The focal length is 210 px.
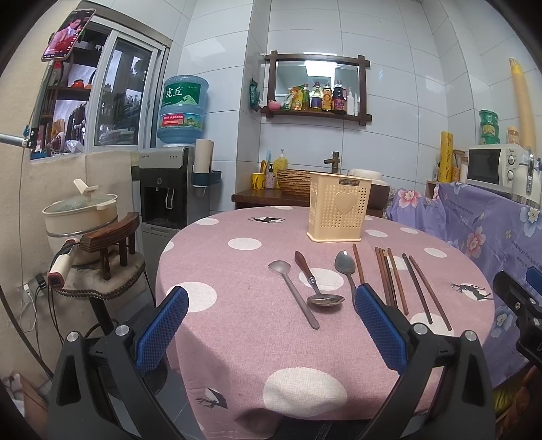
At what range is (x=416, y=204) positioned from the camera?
83.5 cm

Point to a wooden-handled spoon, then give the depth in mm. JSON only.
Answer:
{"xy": [313, 283], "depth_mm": 290}

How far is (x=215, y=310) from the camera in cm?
22.2

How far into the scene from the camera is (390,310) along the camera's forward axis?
78 millimetres

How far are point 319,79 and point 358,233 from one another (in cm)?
129.8

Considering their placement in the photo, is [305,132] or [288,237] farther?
[305,132]

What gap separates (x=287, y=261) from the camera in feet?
1.190

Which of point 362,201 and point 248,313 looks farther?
point 362,201

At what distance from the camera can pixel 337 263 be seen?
1.116 feet

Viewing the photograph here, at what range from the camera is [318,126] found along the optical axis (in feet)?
4.227

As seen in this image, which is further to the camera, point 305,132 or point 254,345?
point 305,132

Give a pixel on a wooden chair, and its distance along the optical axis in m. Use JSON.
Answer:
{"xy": [112, 244], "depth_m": 0.389}

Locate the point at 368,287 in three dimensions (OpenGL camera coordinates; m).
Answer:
(0.052, -0.033, -0.100)

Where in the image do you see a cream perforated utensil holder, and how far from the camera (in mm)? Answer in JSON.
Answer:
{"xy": [339, 210], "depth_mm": 445}

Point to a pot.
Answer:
(81, 213)

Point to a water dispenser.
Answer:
[166,190]

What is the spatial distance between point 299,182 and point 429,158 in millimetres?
1062

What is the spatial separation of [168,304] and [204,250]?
0.306m

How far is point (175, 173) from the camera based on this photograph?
87.7 centimetres

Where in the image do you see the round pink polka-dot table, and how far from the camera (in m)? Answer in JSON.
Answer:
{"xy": [237, 338], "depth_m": 0.183}

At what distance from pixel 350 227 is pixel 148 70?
4.362 ft

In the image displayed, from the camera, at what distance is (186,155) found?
86.3 centimetres

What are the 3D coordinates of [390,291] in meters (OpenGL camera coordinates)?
(0.177, -0.096, -0.262)
